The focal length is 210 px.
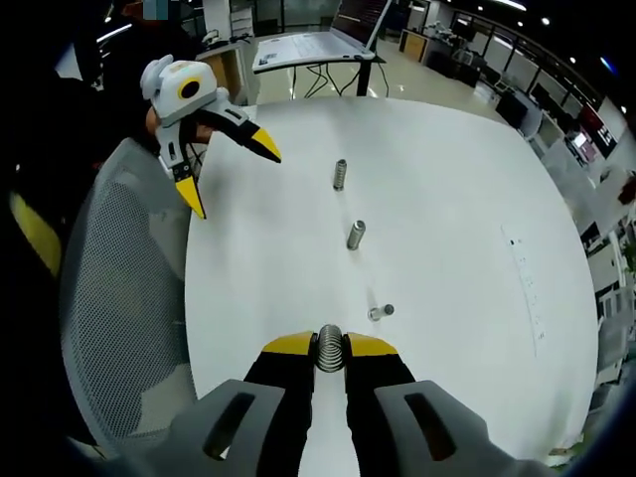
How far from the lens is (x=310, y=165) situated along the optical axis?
347 millimetres

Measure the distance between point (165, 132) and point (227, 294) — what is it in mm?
218

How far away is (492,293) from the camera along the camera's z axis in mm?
260

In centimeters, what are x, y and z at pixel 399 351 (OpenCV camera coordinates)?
(9.2, 13.6, 22.7)

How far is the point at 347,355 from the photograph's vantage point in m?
0.087

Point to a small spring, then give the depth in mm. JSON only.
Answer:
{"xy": [330, 349], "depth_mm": 103}

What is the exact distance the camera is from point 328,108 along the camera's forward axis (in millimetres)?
437

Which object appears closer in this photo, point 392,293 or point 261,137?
point 261,137

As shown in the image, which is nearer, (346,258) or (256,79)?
(346,258)

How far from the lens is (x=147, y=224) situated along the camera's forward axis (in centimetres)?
22.6

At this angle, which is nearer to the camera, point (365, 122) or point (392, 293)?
point (392, 293)

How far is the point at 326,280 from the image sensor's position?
264 millimetres

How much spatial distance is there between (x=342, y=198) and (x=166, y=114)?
271 millimetres

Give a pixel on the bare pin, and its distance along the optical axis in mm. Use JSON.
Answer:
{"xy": [381, 313], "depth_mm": 204}

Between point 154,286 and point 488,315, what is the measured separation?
503 mm

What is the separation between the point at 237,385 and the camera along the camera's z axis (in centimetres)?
5.6

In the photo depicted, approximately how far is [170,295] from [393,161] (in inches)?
17.46

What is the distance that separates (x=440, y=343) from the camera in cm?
23.0

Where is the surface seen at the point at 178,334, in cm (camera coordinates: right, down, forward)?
(-21.8, 13.5, 23.2)
